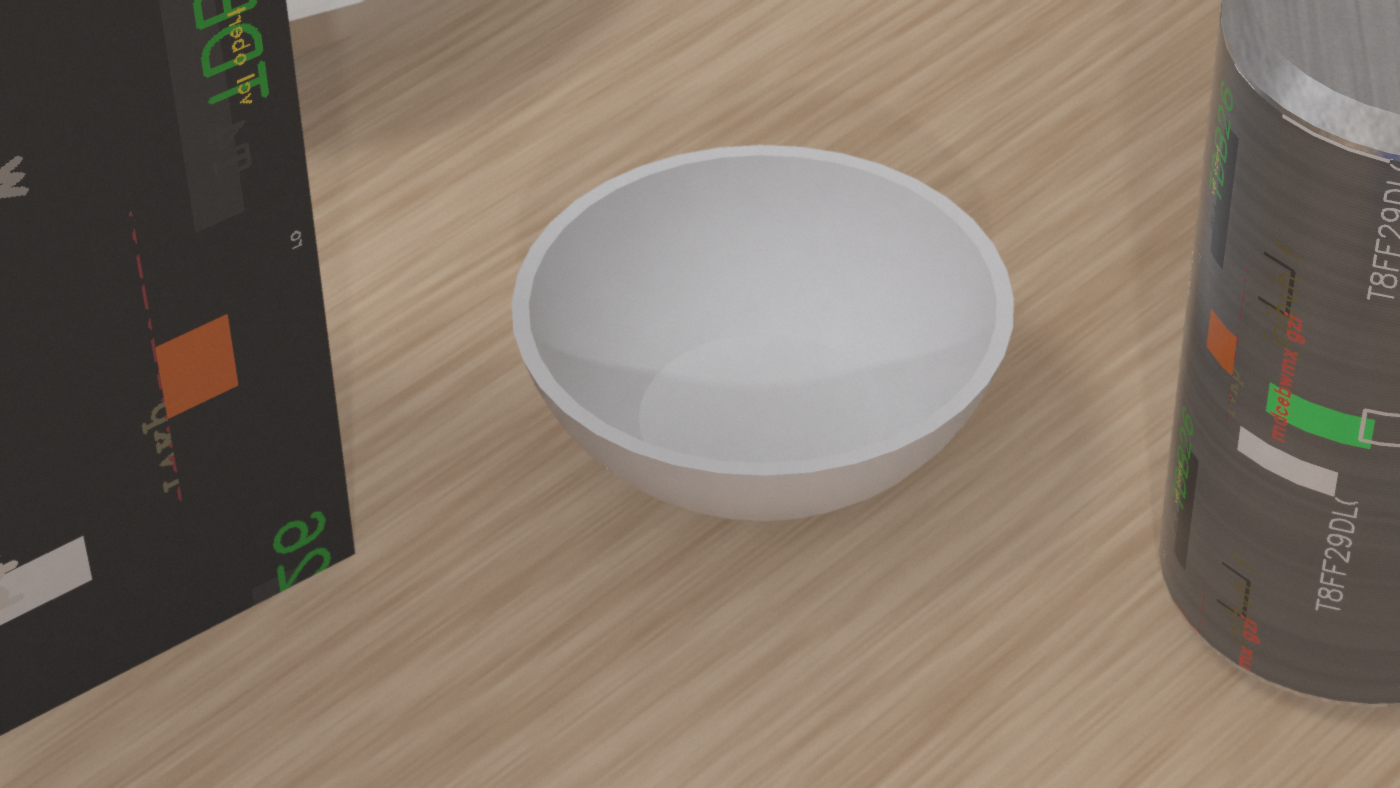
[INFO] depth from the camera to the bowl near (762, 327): 60 cm.
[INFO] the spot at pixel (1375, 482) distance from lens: 50 cm.
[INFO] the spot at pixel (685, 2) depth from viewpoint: 68 cm.
